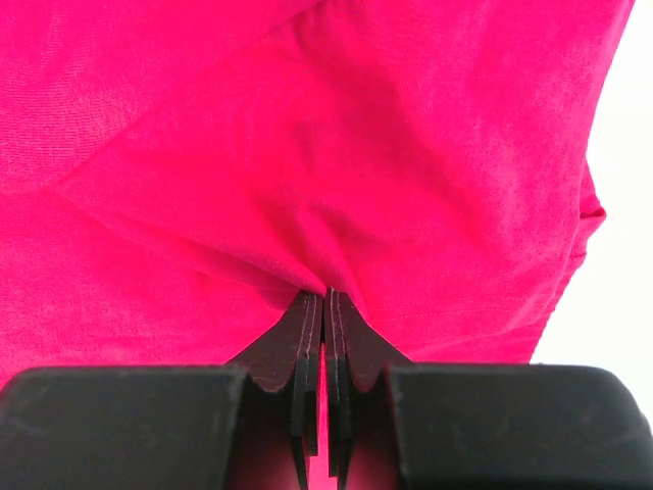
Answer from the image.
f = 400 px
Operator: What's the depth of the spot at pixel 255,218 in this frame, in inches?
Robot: About 5.6 inches
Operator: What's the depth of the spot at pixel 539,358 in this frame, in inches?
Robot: About 9.3 inches
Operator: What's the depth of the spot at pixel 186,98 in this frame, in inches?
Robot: About 4.8 inches
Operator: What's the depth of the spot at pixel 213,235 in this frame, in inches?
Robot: About 5.3 inches
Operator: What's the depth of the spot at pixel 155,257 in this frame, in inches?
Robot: About 5.7 inches
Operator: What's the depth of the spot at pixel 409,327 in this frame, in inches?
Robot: About 7.4 inches
